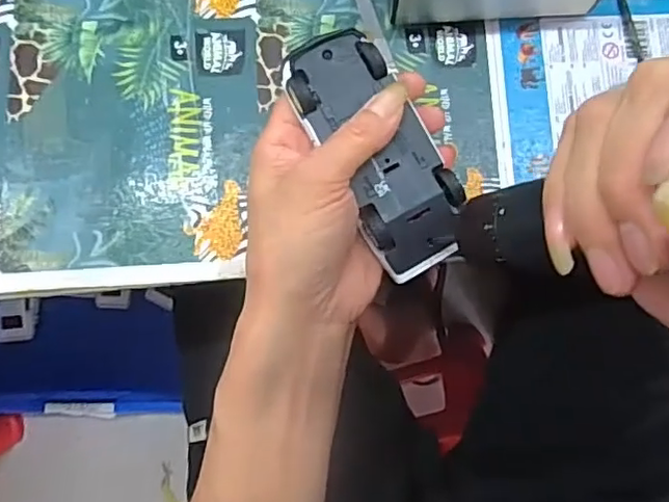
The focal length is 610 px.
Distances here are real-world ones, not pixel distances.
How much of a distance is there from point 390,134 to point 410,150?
1.6cm

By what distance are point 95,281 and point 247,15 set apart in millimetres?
176

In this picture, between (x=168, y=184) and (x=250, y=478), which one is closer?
(x=250, y=478)

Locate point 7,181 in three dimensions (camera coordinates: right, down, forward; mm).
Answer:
(-179, -42, 360)

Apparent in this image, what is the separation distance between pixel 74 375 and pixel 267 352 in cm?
93.6

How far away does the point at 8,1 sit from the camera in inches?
14.43

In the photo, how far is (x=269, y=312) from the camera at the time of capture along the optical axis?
0.286 meters

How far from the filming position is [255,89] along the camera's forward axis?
1.175 ft

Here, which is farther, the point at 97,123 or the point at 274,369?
the point at 97,123

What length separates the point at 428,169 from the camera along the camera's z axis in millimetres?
297

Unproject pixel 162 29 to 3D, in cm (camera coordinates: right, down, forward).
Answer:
(-10.2, -13.4, 36.1)

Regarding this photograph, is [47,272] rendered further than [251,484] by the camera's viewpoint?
Yes

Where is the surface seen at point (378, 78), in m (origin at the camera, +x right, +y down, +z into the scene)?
(0.023, -0.090, 0.303)

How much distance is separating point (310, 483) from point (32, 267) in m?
0.190

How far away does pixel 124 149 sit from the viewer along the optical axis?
360 millimetres

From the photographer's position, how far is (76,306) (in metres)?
1.129

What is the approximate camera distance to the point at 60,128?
36.3cm

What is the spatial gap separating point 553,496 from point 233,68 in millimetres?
430

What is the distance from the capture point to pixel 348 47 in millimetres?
303

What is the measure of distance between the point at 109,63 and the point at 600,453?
477 millimetres

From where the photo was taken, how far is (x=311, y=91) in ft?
0.983
